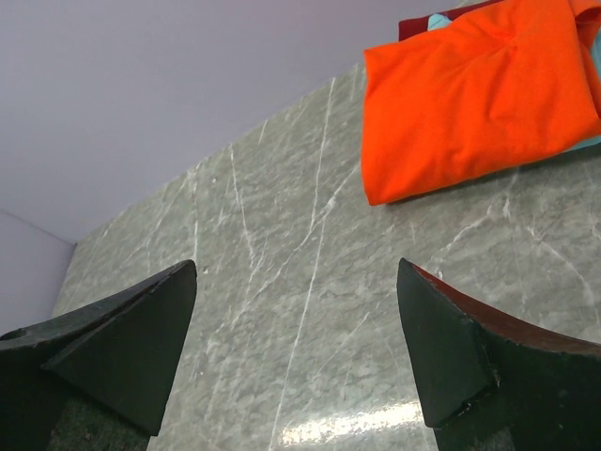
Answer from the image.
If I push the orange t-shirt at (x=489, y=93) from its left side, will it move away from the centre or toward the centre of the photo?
away from the centre

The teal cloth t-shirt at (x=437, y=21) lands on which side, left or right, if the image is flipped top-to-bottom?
right

